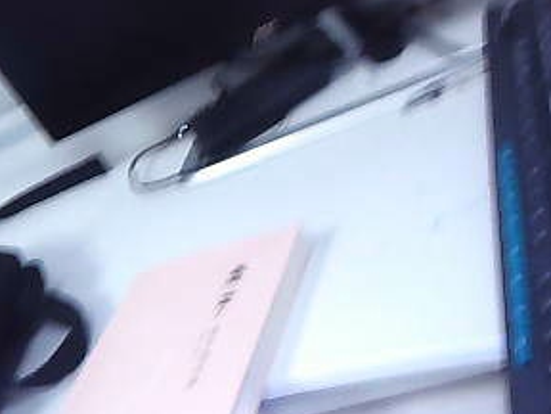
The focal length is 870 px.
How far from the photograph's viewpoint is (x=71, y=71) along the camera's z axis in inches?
32.83

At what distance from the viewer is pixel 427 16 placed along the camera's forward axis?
2.738 feet

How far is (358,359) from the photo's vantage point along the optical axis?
1.665 feet

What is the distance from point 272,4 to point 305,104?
115mm

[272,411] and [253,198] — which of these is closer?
[272,411]

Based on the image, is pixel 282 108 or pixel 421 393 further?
pixel 282 108

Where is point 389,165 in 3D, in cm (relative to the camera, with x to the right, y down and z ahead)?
(8.6, -3.1, 66.7)

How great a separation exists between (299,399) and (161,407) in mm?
85

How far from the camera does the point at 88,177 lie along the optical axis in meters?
0.994

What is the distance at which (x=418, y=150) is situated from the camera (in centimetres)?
66.1

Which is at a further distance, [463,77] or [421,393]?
[463,77]

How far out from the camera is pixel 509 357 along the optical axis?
0.425m

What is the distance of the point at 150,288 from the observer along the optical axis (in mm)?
665

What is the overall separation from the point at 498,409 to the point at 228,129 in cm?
42.3

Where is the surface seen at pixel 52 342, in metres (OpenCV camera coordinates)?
(-0.177, 0.108, 0.681)

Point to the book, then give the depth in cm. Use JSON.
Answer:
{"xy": [180, 372], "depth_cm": 55.2}

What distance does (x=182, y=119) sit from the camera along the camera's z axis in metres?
0.948

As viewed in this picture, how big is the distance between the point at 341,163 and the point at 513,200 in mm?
213
